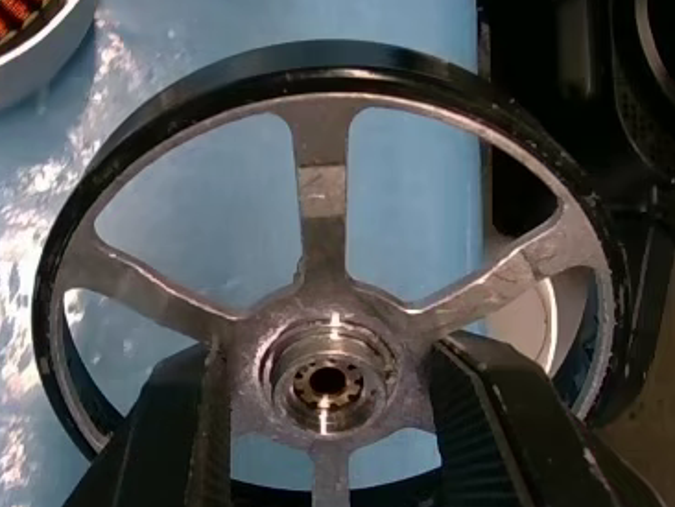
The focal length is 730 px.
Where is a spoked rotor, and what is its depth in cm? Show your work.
Pixel: (314, 200)
Edges: (258, 434), (466, 73)
Span in pixels = sqrt((466 - 258)^2 + (434 - 73)^2) = 417 px
Real span: about 5.5 cm
Depth = focal length * real span / span in pixels = 730 * 5.5 / 417 = 9.6 cm
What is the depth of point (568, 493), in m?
0.064
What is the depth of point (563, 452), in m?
0.068
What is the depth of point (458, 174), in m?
0.210
